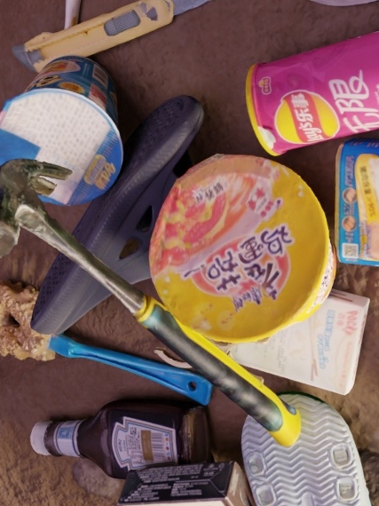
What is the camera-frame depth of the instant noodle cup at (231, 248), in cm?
64.3
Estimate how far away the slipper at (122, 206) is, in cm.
70.9
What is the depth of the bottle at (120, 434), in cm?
81.5
